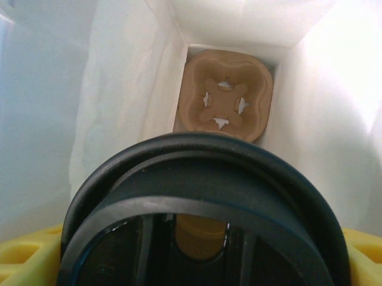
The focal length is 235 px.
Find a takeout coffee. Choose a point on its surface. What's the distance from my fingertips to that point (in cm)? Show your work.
Where the fingertips would meet: pixel (195, 232), depth ≈ 9.3 cm
Takeout coffee: pixel (203, 178), depth ≈ 5.7 cm
Ahead = object depth - fingertip depth = 5.7 - 9.3 = -3.6 cm
Right of the fingertips ≈ 0.1 cm
Down from the fingertips ≈ -2.6 cm
Distance = √(ahead² + right² + down²) = √((-3.6)² + 0.1² + (-2.6)²) = 4.4 cm
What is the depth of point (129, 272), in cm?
6.4
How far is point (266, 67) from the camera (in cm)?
27.0
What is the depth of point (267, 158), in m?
0.062
